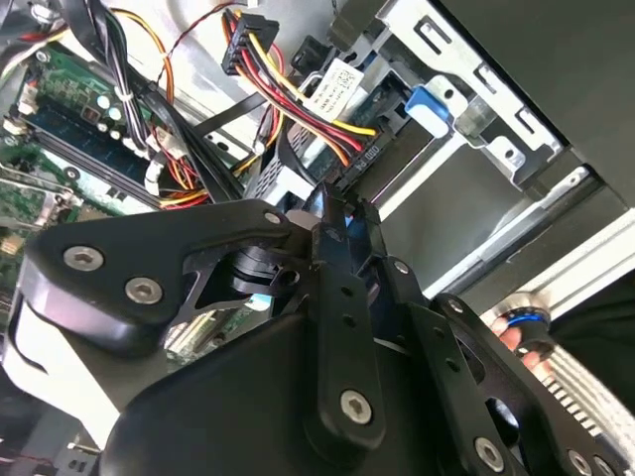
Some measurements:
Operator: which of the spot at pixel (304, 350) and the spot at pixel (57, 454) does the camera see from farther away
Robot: The spot at pixel (57, 454)
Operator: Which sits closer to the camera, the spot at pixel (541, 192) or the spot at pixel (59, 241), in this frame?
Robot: The spot at pixel (59, 241)
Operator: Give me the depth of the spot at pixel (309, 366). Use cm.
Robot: Around 7.1 cm
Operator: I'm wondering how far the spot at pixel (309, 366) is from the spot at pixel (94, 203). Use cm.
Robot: Around 30.8 cm
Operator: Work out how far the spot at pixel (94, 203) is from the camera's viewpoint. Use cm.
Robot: Around 31.8 cm
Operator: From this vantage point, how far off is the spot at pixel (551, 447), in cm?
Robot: Around 8.2 cm
